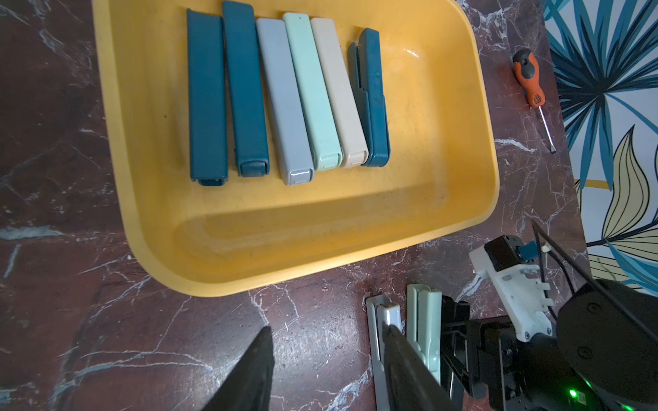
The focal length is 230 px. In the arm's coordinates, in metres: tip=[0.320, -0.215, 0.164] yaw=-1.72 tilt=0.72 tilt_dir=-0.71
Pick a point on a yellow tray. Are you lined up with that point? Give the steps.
Yellow tray: pixel (252, 233)
Spot straight below the gripper: (264, 277)
Offset right in the picture ≈ -0.014 m
Offset up in the picture ≈ 0.040 m
Picture right, in the arm's axes = (cos(yaw), sin(yaw)) = (cos(-1.72), sin(-1.72)) = (-0.149, -0.989)
Picture up, in the arm's axes = (-sin(yaw), cos(yaw)) = (0.989, -0.149)
Move = offset right * picture right + offset up * picture up = -0.014 * (-0.149, -0.989) + 0.040 * (0.989, -0.149) = (0.042, 0.008) m
Target = tip + move = (0.320, -0.215) + (0.042, 0.008) = (0.362, -0.207) m
Length of the move = sqrt(0.042^2 + 0.008^2) = 0.043 m
Lined up (within 0.02 m)? 0.043 >= 0.02, so no
